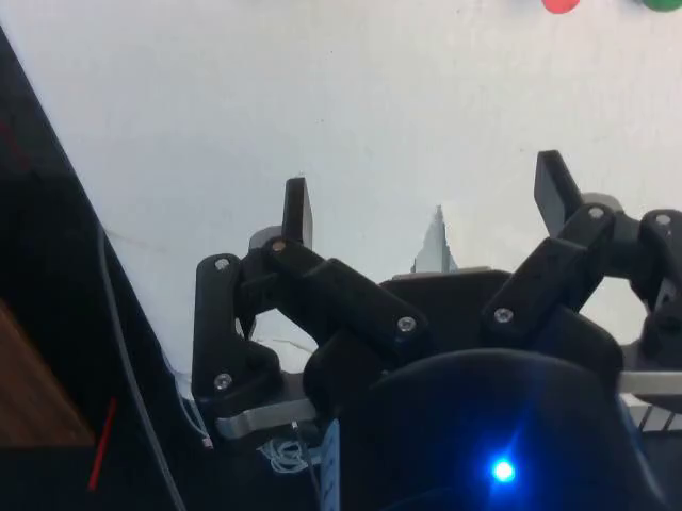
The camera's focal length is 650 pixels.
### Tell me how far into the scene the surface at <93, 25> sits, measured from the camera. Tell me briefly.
Roughly 55.4 centimetres.

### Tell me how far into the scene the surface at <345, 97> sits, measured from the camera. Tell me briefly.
Roughly 60.0 centimetres.

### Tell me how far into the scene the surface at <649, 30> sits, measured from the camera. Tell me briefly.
Roughly 54.8 centimetres.

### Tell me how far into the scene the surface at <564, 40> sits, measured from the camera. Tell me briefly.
Roughly 55.6 centimetres.

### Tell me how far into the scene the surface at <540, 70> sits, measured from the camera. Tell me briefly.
Roughly 57.7 centimetres.

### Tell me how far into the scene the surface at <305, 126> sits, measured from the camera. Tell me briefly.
Roughly 62.3 centimetres.

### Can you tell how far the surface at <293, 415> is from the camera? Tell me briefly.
Roughly 14.9 centimetres from the viewpoint.

